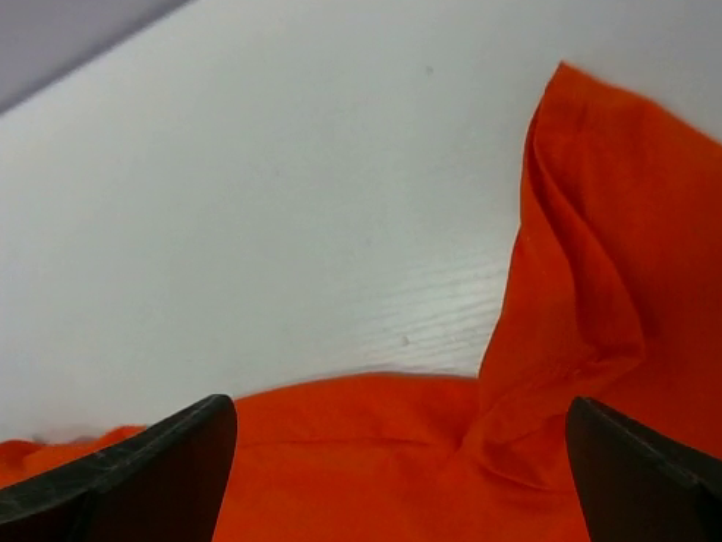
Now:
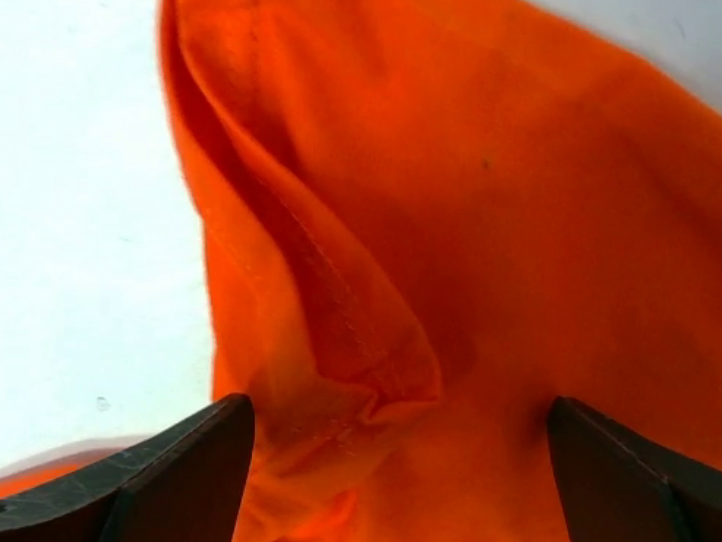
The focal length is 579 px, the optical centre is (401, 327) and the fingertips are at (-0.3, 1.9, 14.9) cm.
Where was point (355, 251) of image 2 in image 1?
[610, 271]
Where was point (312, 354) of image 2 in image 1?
[575, 323]
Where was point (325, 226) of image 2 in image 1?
[593, 251]
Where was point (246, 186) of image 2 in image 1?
[557, 224]
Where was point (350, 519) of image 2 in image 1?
[558, 437]
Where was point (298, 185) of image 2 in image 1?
[586, 229]
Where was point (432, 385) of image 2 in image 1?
[637, 352]
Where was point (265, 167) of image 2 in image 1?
[570, 215]
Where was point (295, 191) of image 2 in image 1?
[584, 232]
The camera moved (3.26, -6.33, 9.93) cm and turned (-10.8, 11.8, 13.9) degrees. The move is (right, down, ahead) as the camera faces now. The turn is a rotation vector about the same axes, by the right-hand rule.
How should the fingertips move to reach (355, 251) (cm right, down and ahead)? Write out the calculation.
Same point in image 1: (610, 271)
Lens distortion: small
Without the rotation = (610, 271) rotated by (10.8, -11.8, -13.9) degrees = (457, 129)
Shift in y = 129 - 251 = -122 px
Pixels from centre = 129 - 327 = -198 px
Depth = (focal length * move down - pixels from centre * move ahead) / shift = (579 * (-6.33) - (-198) * 9.93) / (-122) = (-3665.07 - (-1966.14)) / (-122) = -1698.93 / (-122) = 13.9 cm
Right of the camera = (x - centre x) * depth / focal length = (355 - 401) * 13.9 / 579 = -1.1 cm
Down from the camera = (y - centre y) * depth / focal length = (251 - 327) * 13.9 / 579 = -1.8 cm
Offset = (right, down, depth) - fingertips = (-1.1, -1.8, 13.9) - (-0.3, 1.9, 14.9) = (-0.8, -3.7, -1.0) cm
Between the fingers? no
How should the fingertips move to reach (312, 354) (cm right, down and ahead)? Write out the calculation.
Same point in image 1: (575, 323)
Lens distortion: small
Without the rotation = (575, 323) rotated by (10.8, -11.8, -13.9) degrees = (435, 188)
Shift in y = 188 - 354 = -166 px
Pixels from centre = 188 - 327 = -139 px
Depth = (focal length * move down - pixels from centre * move ahead) / shift = (579 * (-6.33) - (-139) * 9.93) / (-166) = (-3665.07 - (-1380.27)) / (-166) = -2284.8 / (-166) = 13.8 cm
Right of the camera = (x - centre x) * depth / focal length = (312 - 401) * 13.8 / 579 = -2.1 cm
Down from the camera = (y - centre y) * depth / focal length = (354 - 327) * 13.8 / 579 = 0.6 cm
Offset = (right, down, depth) - fingertips = (-2.1, 0.6, 13.8) - (-0.3, 1.9, 14.9) = (-1.8, -1.3, -1.1) cm
Between the fingers? maybe
